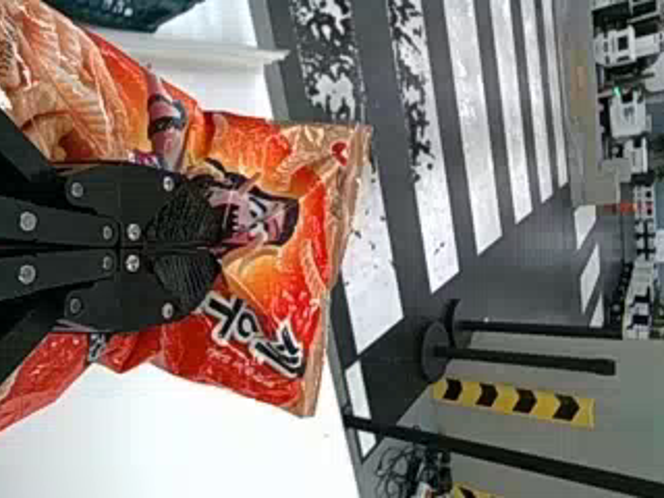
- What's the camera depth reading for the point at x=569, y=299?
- Around 5.35 metres
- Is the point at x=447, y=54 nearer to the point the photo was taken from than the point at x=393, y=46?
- No
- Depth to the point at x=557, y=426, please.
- Around 2.04 metres
